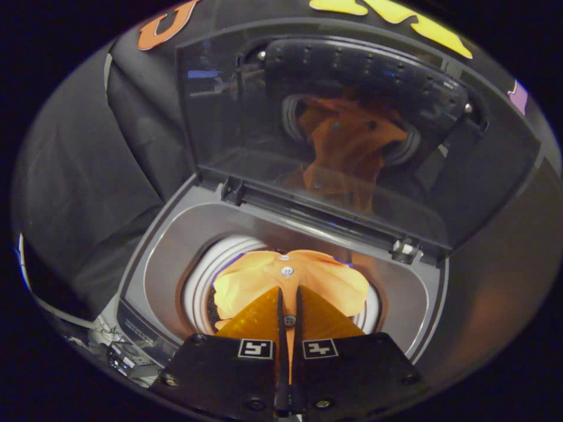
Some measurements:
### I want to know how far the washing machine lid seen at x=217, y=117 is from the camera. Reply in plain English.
In this image, the depth of the washing machine lid seen at x=217, y=117 is roughly 16 cm.

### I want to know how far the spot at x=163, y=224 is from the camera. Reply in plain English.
In this image, the depth of the spot at x=163, y=224 is roughly 21 cm.

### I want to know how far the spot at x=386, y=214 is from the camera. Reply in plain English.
In this image, the depth of the spot at x=386, y=214 is roughly 18 cm.

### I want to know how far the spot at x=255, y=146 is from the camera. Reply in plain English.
In this image, the depth of the spot at x=255, y=146 is roughly 19 cm.

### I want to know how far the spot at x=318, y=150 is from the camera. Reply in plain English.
In this image, the depth of the spot at x=318, y=150 is roughly 16 cm.

